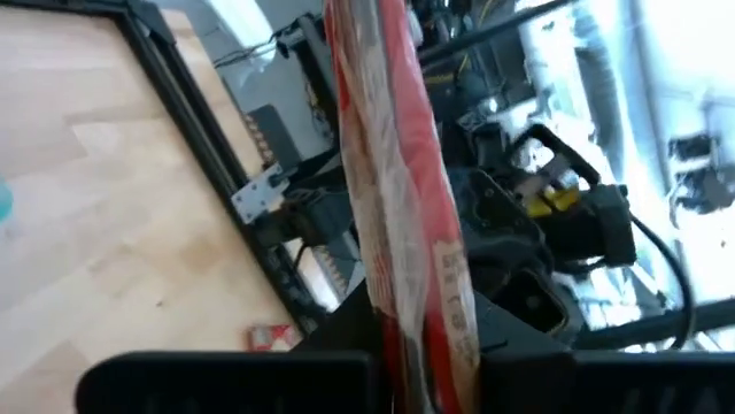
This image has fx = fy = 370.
the surface at x=233, y=214 vs the surface at x=688, y=170 closest:
the surface at x=233, y=214
the surface at x=329, y=345 depth:
0.059 m
the surface at x=330, y=177 depth (from camera):
0.921 m
range to the surface at x=694, y=170:
3.246 m
lens-to-surface at x=154, y=66 distance:
0.515 m
depth at the surface at x=587, y=113:
3.744 m
the surface at x=154, y=66–the surface at x=233, y=214 distance:
0.235 m
